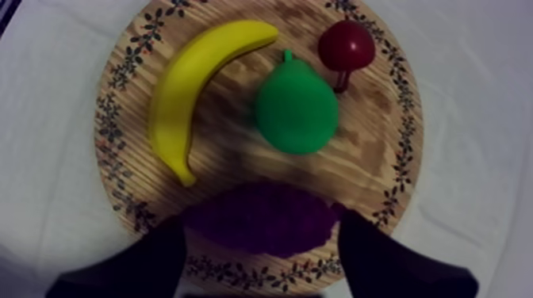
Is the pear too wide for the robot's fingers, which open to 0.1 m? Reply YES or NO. NO
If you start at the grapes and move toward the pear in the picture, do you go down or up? up
